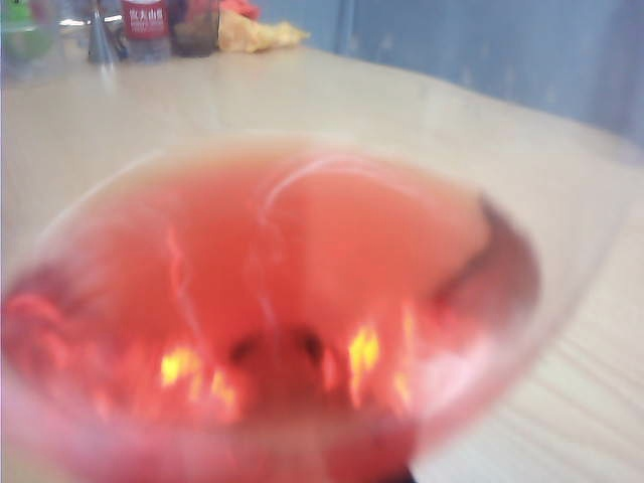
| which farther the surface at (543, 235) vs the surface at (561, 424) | surface at (543, 235) |
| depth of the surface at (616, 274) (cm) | 30.1 |
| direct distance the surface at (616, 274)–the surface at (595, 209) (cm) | 9.9 |
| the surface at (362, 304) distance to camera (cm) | 27.0 |
